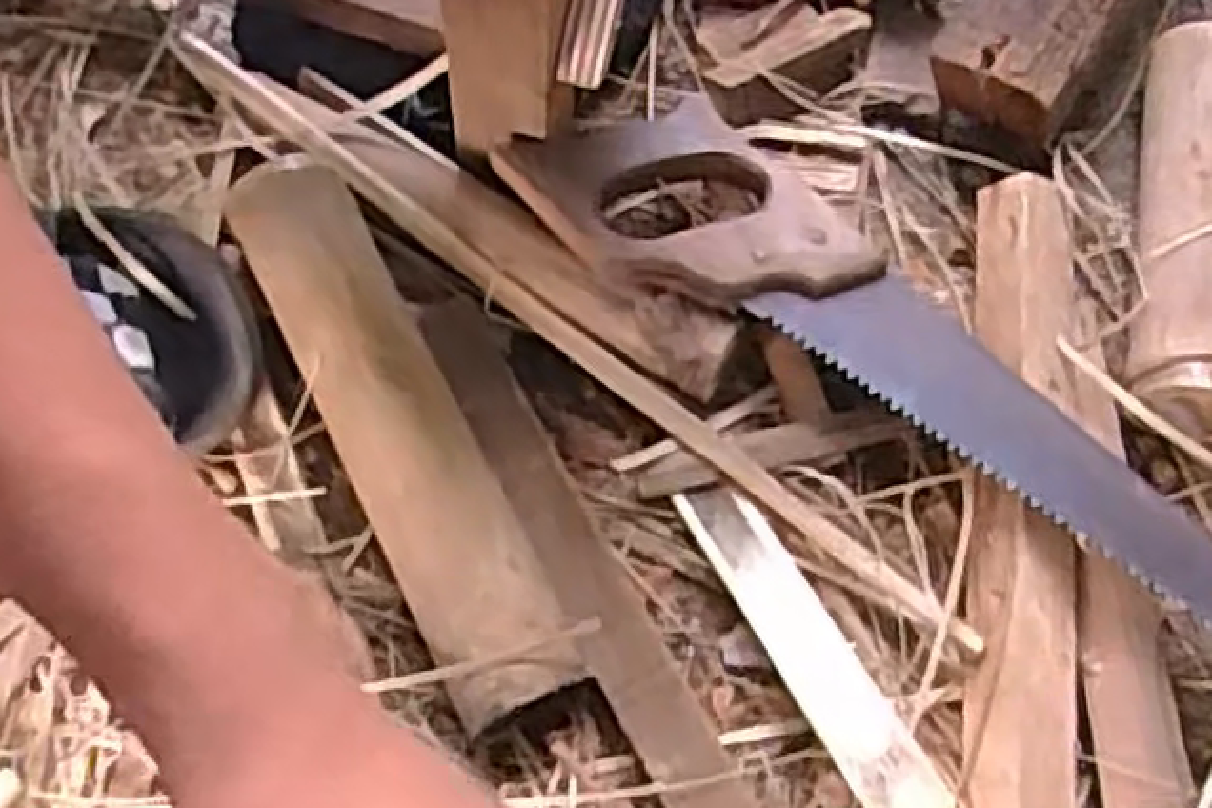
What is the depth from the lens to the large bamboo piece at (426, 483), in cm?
50.2
